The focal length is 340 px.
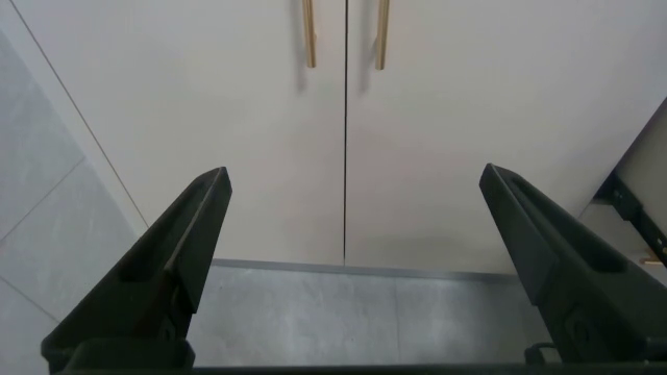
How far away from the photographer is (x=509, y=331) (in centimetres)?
76.3

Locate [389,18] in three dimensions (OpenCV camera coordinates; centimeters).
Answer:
(6.2, -19.2, 37.1)

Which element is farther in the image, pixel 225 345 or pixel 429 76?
pixel 225 345

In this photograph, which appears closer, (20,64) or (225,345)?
(20,64)

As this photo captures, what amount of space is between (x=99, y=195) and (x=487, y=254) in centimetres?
74.2

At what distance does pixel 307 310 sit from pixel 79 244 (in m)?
0.475

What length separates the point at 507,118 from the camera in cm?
45.5

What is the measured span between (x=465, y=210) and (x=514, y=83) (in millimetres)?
244

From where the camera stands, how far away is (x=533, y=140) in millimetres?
480

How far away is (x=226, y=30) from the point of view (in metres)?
0.389

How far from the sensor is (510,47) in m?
0.387

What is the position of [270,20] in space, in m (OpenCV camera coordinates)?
(-0.070, -0.193, 0.378)

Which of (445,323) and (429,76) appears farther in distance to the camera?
(445,323)

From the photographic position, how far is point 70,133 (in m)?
0.510

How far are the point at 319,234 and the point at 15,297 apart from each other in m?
0.456

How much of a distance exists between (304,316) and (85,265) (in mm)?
448

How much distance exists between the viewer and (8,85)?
16.53 inches

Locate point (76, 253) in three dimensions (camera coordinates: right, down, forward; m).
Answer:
(-0.416, 0.099, 0.543)

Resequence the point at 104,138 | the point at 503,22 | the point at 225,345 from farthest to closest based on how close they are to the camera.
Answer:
the point at 225,345, the point at 104,138, the point at 503,22

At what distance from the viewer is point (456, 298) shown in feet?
2.685

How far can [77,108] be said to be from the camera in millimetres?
479

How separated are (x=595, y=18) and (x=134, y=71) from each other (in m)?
0.542

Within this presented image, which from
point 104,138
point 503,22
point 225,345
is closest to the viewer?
point 503,22
